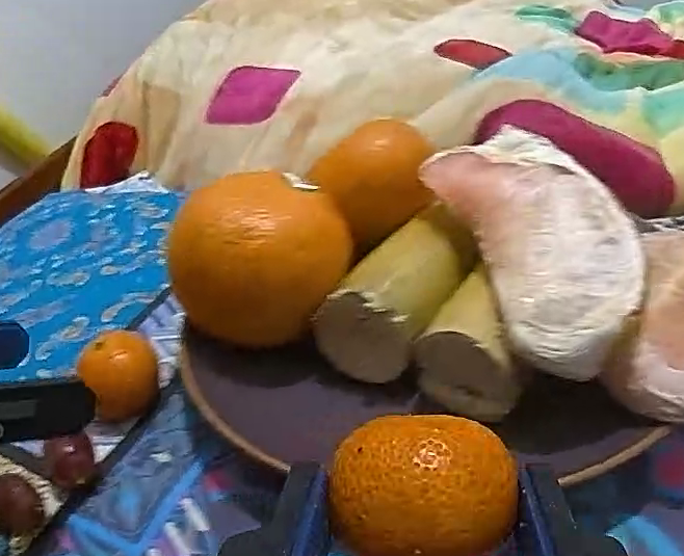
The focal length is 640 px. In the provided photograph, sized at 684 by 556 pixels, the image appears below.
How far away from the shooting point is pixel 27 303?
0.313m

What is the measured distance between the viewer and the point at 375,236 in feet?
0.837

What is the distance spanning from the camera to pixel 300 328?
0.709 ft

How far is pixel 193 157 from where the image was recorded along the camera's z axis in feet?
2.081

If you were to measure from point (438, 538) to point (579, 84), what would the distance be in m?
0.516

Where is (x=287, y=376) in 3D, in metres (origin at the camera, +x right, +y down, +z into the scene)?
(-0.019, 0.034, 0.221)

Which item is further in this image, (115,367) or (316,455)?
(115,367)

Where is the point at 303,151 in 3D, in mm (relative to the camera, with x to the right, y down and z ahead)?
(-35, -111, 556)

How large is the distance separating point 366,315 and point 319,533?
3.99 inches

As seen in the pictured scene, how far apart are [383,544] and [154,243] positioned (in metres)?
0.271

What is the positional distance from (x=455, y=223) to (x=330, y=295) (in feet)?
0.184

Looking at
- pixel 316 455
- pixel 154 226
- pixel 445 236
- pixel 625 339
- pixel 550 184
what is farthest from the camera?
pixel 154 226

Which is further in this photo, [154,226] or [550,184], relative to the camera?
[154,226]

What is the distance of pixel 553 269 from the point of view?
179mm

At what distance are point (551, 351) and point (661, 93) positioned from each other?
0.475m

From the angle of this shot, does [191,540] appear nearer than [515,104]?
Yes

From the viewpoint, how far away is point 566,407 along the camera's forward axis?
0.183m

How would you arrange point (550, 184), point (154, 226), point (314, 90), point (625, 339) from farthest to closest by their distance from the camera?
1. point (314, 90)
2. point (154, 226)
3. point (550, 184)
4. point (625, 339)

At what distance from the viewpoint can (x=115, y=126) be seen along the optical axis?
0.729 meters

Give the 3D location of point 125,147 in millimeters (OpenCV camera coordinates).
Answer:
(-257, -155, 719)

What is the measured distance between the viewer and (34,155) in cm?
138.4

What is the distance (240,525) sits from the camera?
0.582 feet

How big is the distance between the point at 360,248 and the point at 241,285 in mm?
67
